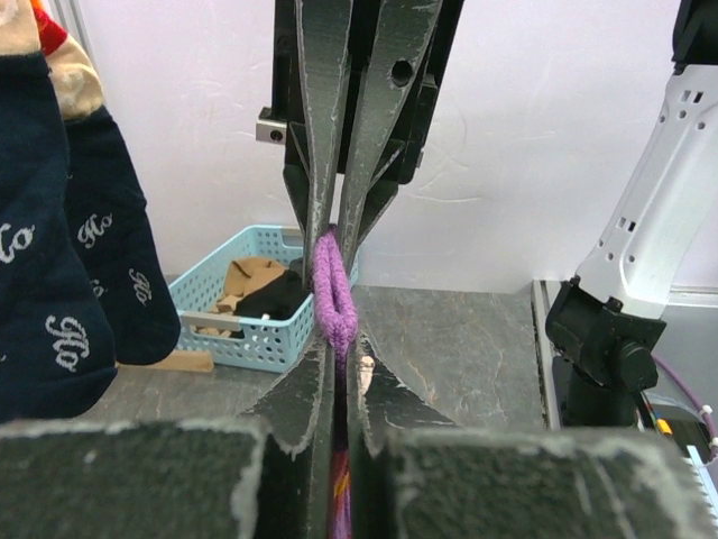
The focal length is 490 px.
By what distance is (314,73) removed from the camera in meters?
0.17

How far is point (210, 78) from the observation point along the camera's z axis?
75.7cm

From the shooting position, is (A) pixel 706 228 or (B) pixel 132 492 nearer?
(B) pixel 132 492

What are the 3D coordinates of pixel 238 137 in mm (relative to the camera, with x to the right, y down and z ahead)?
(-198, -216, 789)

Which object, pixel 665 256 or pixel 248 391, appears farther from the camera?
pixel 248 391

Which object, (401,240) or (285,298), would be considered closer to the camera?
(285,298)

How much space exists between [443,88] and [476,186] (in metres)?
0.15

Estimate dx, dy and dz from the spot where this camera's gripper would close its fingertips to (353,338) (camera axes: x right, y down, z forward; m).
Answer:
(0.003, -0.001, -0.025)

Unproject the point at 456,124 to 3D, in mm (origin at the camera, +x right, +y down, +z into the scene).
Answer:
(139, -208, 698)

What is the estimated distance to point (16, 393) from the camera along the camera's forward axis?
0.24 m

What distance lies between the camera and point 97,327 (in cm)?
26.5

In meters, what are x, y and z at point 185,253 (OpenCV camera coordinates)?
(-0.329, -0.031, 0.915)

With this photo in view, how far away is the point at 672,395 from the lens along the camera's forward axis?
1.713 feet

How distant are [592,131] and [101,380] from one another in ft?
2.15

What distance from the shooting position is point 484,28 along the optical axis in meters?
0.64

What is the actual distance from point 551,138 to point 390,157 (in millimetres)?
570

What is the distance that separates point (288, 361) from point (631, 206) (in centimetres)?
39.4

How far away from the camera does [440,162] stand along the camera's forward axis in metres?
0.73

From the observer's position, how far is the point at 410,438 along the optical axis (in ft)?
0.11

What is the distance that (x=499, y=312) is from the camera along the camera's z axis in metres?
0.70

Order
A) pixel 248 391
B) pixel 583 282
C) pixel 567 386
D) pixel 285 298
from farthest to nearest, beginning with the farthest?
pixel 285 298, pixel 248 391, pixel 567 386, pixel 583 282

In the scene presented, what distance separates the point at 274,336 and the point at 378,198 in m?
0.39

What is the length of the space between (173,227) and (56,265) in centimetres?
68.3

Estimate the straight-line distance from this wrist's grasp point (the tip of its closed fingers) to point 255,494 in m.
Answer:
0.12

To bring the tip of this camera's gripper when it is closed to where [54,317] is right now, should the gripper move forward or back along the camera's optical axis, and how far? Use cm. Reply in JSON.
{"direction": "forward", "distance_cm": 9.8}

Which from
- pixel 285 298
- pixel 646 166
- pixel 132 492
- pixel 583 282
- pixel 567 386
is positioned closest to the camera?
pixel 132 492

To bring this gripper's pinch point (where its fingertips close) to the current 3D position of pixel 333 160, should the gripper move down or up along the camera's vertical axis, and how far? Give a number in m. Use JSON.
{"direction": "up", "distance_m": 0.057}
